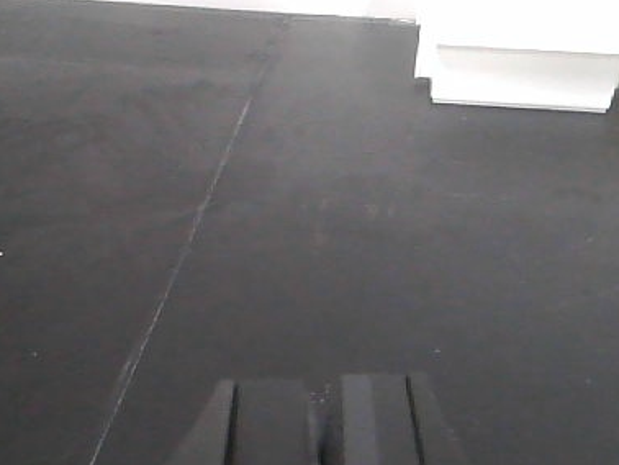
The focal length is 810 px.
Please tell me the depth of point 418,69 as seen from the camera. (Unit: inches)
It's roughly 25.3 in from the lens.

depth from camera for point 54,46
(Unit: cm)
About 68.4 cm.

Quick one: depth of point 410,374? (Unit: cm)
Around 34.9 cm.

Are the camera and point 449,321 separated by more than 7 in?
yep

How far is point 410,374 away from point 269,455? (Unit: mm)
Approximately 258 mm.

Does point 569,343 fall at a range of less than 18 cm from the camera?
nope

